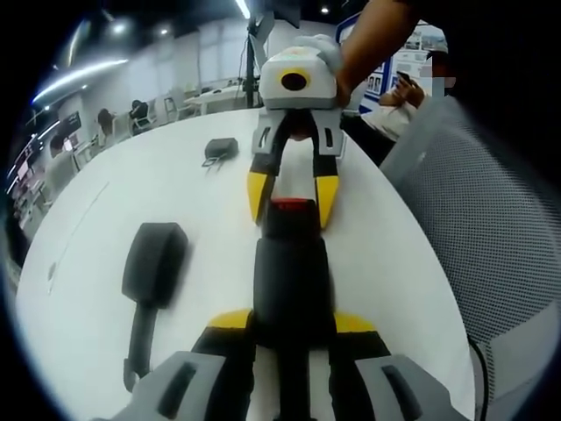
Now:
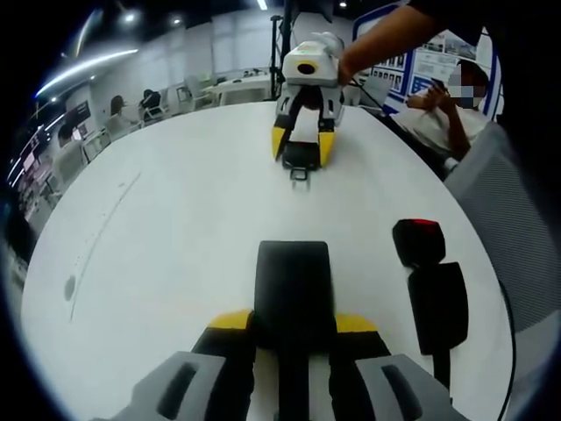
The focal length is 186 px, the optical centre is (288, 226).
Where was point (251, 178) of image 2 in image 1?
[171, 183]
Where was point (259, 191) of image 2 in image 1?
[171, 193]
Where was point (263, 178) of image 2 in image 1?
[179, 182]
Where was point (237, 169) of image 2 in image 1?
[165, 176]
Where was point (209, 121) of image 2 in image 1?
[169, 135]
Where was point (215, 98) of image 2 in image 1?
[197, 109]
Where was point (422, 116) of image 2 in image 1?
[392, 112]
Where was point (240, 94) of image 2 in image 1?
[221, 103]
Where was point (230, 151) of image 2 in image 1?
[169, 161]
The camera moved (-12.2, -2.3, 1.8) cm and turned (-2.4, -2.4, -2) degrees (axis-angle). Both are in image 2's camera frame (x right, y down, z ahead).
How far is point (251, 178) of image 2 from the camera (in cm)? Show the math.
In image 1: (171, 183)
Lens distortion: too large to triangulate
Estimated depth ≈ 23.0 cm
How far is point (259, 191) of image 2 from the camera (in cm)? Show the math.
In image 1: (171, 193)
Lens distortion: too large to triangulate
Estimated depth ≈ 21.2 cm
